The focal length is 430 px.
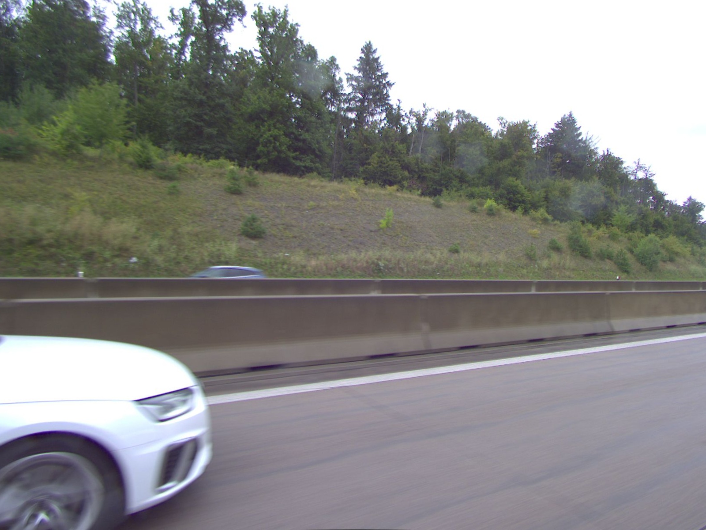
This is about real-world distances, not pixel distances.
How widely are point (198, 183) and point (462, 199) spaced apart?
43.6 metres

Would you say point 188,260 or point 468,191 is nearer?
point 188,260

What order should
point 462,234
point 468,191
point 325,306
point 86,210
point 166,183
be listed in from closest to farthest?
point 325,306 → point 86,210 → point 166,183 → point 462,234 → point 468,191

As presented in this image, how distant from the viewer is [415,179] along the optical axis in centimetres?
7281

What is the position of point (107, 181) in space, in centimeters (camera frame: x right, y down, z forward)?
(-1821, -593, 3261)

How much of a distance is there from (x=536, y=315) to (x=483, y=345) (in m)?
1.99

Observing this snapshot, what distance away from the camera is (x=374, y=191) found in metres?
49.3

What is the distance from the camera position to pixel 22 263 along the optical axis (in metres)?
23.6

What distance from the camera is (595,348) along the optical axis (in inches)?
334

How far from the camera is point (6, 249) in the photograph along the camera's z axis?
78.6 ft

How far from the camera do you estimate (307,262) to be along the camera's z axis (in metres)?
32.1

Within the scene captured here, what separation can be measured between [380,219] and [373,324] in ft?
114

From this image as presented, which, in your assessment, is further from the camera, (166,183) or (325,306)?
(166,183)

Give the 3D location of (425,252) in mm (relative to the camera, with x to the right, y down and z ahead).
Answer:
(6509, -1039, 38639)

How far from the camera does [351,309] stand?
7.19 meters

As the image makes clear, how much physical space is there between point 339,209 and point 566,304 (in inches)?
1289

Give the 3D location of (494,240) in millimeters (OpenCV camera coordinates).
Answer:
(16234, -2658, 49417)

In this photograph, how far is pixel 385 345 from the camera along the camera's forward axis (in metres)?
7.42

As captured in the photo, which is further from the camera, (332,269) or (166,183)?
(166,183)

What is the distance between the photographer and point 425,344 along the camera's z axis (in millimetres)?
7839

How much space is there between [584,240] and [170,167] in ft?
165

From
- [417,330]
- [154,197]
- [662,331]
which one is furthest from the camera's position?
[154,197]

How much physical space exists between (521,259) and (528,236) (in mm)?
8159
